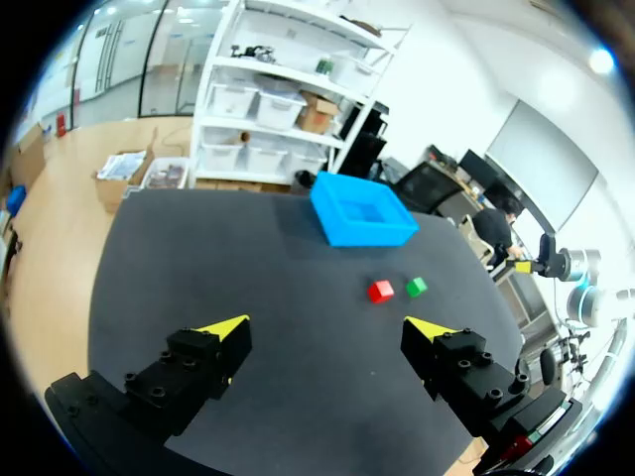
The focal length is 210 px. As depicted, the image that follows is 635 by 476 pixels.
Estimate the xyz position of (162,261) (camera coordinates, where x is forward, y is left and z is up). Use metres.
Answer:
(0.230, 0.234, -0.026)

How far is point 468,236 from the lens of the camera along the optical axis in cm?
155.1

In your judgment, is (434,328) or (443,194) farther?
(443,194)

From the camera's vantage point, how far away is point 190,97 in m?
1.86

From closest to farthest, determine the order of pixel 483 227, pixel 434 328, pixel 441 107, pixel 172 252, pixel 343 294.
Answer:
pixel 434 328, pixel 172 252, pixel 343 294, pixel 483 227, pixel 441 107

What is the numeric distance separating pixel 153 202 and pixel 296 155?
1.30 m

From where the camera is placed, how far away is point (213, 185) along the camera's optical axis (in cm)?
133.9

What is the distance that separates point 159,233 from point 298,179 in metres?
1.32

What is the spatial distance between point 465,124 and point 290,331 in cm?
317.2

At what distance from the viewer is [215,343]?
6.9cm

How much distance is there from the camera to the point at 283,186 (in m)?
1.67

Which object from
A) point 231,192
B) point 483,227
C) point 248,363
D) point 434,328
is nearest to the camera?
point 434,328

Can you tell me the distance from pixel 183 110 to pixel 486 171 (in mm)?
4413

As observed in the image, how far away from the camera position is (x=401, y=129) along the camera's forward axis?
196.0 cm

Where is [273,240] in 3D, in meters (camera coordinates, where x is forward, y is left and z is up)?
(0.356, 0.092, 0.004)

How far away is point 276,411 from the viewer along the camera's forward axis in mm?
179

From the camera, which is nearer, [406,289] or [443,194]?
[406,289]

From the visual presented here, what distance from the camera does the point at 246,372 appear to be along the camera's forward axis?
199mm

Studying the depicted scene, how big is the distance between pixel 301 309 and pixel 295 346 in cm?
5.7

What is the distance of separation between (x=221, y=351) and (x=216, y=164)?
4.947 feet

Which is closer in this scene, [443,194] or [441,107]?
[443,194]

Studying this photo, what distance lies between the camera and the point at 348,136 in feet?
4.76

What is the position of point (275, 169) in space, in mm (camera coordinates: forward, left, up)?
(1475, 385, 554)
